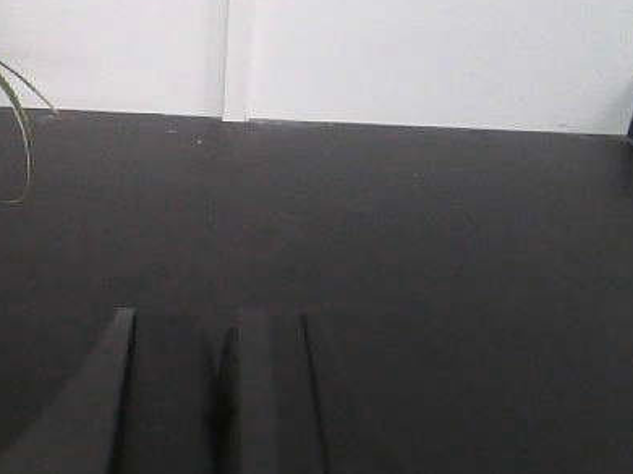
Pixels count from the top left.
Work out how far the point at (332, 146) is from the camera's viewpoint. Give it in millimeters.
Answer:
About 788 millimeters from the camera.
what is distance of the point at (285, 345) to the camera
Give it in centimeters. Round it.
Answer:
I'd estimate 11 centimeters.
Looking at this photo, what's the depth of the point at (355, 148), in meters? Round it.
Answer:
It's roughly 0.79 meters from the lens.
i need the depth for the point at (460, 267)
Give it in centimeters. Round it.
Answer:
It's about 58 centimeters away.
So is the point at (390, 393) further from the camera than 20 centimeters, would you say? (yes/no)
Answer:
Yes
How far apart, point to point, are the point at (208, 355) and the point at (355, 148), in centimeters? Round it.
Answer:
approx 69 centimeters
